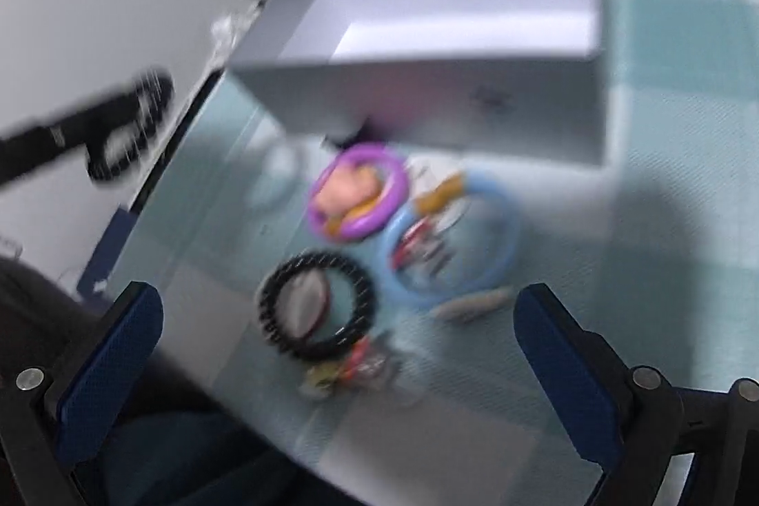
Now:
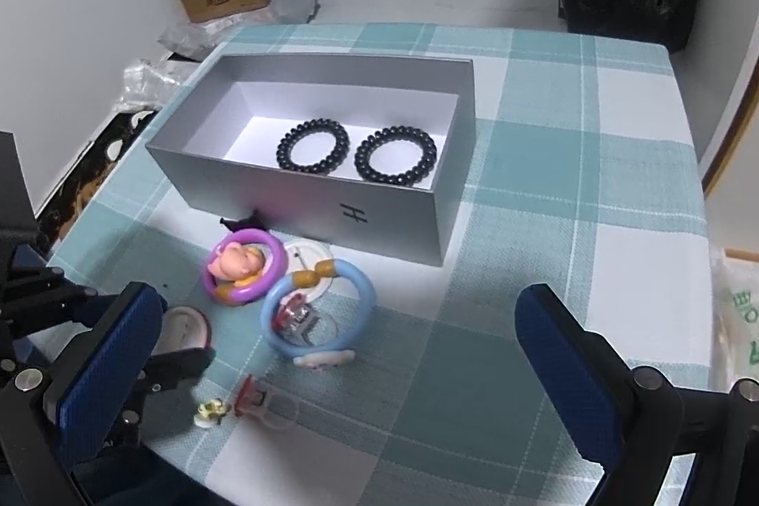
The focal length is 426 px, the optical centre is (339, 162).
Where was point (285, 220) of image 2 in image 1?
[403, 128]
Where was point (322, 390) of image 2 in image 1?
[464, 346]
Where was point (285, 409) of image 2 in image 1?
[414, 376]
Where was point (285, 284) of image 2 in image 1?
[409, 211]
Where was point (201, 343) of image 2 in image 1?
[307, 295]
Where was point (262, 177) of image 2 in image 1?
[373, 74]
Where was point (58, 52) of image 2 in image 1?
[138, 20]
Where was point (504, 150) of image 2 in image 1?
[649, 25]
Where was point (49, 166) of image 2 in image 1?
hidden
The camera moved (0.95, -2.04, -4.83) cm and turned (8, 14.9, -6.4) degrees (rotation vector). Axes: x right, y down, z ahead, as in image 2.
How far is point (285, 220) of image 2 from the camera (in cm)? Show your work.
In image 1: (403, 128)
Lens distortion: small
Without the rotation = (403, 128) rotated by (-8, -14.9, 6.4) degrees = (292, 189)
Disparity in y = 189 - 220 = -31 px
Pixels from centre = 189 - 162 = 27 px
Depth = (focal length * move down - pixels from centre * move ahead) / disparity = (426 * (-2.04) - 27 * (-4.83)) / (-31) = (-869.04 - (-130.41)) / (-31) = -738.63 / (-31) = 23.8 cm
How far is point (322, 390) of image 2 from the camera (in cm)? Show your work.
In image 1: (464, 346)
Lens distortion: too large to triangulate
Depth by eye: about 18.5 cm
